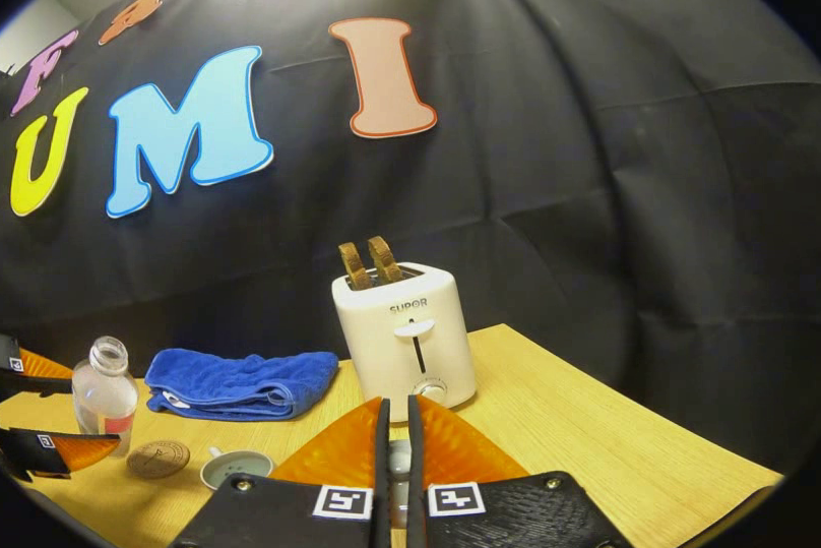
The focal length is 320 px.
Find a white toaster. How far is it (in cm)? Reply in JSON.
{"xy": [399, 317], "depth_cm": 27.9}
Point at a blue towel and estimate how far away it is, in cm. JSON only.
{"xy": [210, 388], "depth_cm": 38.1}
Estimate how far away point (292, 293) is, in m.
0.506
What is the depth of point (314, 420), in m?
0.325
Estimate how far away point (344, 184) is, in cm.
50.8
